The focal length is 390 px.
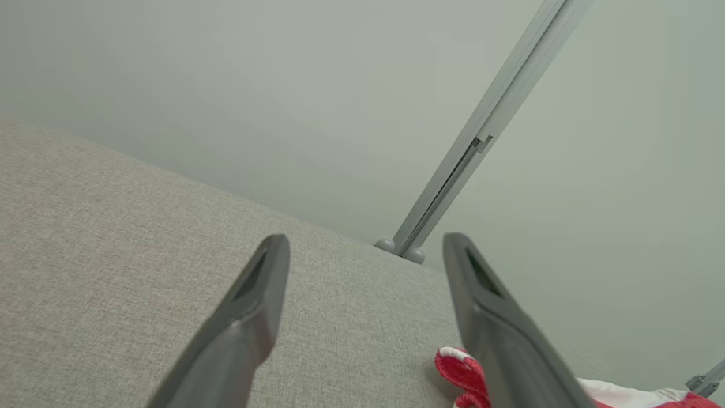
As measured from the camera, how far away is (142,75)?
1.933 feet

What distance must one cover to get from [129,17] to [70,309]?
504 mm

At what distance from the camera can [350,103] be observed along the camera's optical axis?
2.071 ft

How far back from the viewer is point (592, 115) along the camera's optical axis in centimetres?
66.9

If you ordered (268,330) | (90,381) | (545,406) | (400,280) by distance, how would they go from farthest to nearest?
(400,280) → (90,381) → (268,330) → (545,406)

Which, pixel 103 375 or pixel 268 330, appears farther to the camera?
pixel 103 375

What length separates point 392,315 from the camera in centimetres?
32.7

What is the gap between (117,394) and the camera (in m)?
0.178

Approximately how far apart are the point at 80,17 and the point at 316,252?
499mm

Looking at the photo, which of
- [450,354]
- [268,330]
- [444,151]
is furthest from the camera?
[444,151]

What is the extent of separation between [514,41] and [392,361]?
1.759 feet

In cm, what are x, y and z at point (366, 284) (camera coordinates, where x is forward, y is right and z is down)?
(35.4, 0.3, 7.4)

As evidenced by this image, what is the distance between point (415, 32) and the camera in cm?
58.8

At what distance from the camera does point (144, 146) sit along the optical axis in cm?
63.8

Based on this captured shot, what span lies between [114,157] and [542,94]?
621 millimetres

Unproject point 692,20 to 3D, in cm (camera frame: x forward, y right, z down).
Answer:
(59.9, 53.4, -29.9)

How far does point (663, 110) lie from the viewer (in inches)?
26.29

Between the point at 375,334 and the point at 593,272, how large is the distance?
0.739m

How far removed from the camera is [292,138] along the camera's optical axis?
0.651m

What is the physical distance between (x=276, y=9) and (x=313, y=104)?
0.142 meters

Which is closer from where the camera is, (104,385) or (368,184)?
(104,385)

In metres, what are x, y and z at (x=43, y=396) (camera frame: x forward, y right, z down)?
(0.163, -0.138, 0.083)
